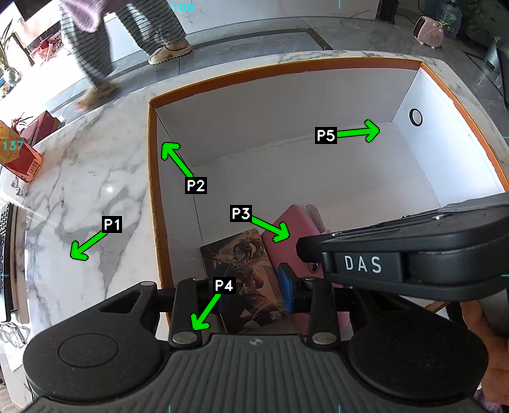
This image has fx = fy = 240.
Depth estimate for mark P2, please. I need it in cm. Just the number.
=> 19.4
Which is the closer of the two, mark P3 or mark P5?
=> mark P3
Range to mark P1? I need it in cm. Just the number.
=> 24.9
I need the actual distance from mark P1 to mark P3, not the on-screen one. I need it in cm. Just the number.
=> 27.9
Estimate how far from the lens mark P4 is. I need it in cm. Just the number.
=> 6.7
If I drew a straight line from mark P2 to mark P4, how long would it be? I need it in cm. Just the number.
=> 17.0
